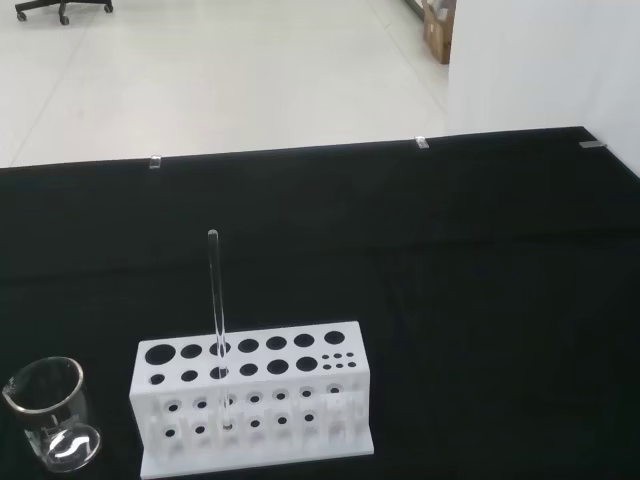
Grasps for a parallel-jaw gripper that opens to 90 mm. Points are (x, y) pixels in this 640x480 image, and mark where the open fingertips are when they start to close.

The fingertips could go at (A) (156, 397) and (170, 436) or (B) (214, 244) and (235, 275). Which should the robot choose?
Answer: B

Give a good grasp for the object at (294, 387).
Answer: [[220, 226], [242, 283]]

